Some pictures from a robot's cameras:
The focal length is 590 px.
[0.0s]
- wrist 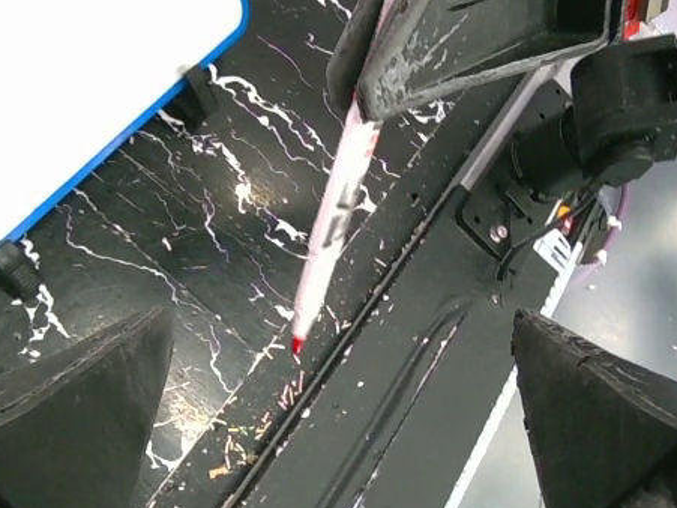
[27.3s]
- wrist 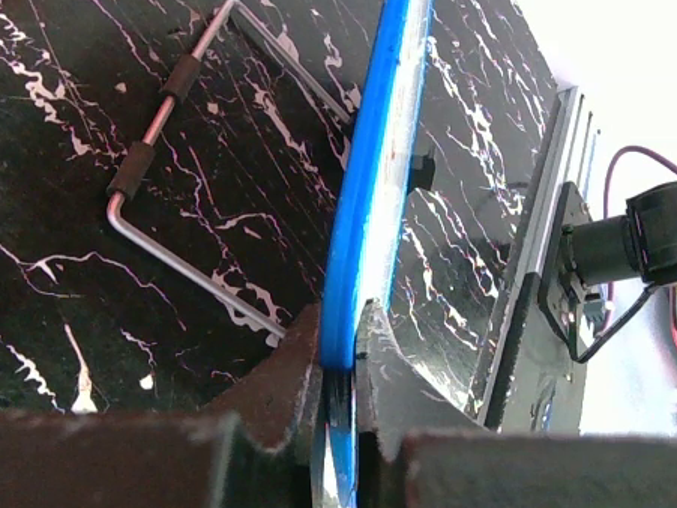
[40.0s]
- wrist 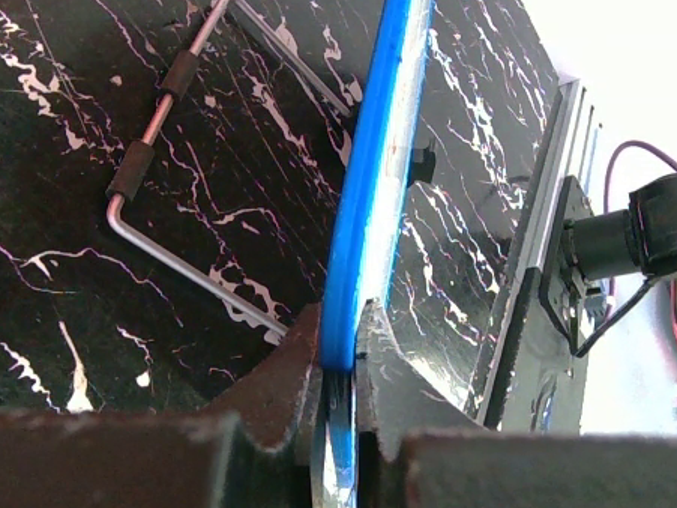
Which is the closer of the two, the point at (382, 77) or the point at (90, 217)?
the point at (382, 77)
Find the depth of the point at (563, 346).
530 mm
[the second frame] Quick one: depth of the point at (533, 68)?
673 mm
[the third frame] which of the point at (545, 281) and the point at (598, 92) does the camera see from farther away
the point at (598, 92)
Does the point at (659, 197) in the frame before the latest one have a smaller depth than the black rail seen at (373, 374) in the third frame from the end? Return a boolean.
false
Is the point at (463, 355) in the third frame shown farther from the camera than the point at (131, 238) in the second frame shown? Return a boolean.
true
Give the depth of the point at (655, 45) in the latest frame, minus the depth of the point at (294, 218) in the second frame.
403 mm
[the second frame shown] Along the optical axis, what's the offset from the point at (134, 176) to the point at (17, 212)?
-33 mm
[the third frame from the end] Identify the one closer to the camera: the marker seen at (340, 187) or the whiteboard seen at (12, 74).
the marker
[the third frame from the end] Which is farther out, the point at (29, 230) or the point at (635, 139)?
the point at (635, 139)
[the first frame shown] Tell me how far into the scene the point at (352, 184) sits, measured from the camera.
172 mm
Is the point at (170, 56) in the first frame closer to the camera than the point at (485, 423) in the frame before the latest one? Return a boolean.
true
